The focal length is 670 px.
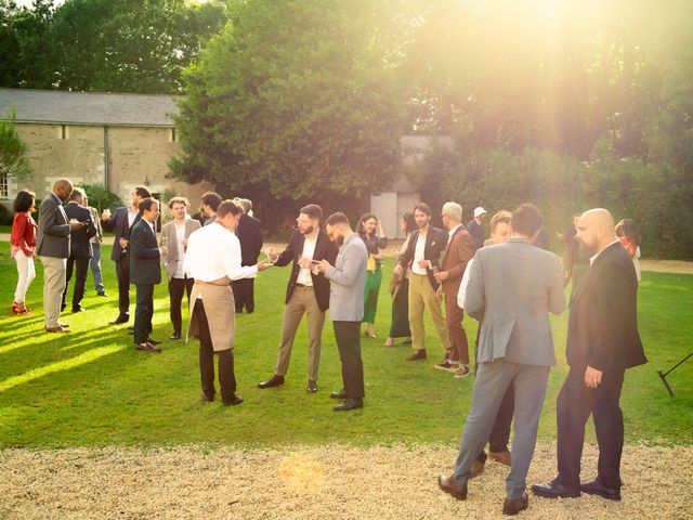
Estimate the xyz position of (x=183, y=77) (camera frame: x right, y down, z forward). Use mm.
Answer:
(-7954, -8905, 32938)

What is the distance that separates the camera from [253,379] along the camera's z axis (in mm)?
8344

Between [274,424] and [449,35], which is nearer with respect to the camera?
[274,424]

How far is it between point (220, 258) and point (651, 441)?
4.54m

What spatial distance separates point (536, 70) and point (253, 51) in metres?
14.3

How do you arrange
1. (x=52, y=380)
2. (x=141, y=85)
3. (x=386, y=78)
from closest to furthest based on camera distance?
(x=52, y=380)
(x=386, y=78)
(x=141, y=85)

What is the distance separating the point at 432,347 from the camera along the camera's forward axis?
10469mm

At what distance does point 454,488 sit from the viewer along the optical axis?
505cm

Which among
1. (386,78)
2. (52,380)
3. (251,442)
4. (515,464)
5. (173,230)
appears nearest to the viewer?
(515,464)

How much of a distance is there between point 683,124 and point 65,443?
1043 inches

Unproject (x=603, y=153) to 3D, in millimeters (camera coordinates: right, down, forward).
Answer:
(10807, -4482, 28359)

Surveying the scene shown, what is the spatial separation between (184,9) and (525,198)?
131 feet

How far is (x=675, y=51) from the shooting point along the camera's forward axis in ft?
84.9

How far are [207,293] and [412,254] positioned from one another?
355 centimetres

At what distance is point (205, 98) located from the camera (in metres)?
31.9

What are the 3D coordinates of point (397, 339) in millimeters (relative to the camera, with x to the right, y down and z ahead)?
(848, 1312, 11125)

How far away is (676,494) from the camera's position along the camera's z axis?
17.0 ft

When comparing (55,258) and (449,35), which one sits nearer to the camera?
(55,258)

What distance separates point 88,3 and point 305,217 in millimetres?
57828

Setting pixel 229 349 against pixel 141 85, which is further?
pixel 141 85

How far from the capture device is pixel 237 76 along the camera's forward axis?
101 ft

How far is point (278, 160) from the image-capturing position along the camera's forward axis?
3162 centimetres

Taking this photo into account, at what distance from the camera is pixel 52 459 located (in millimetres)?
5648
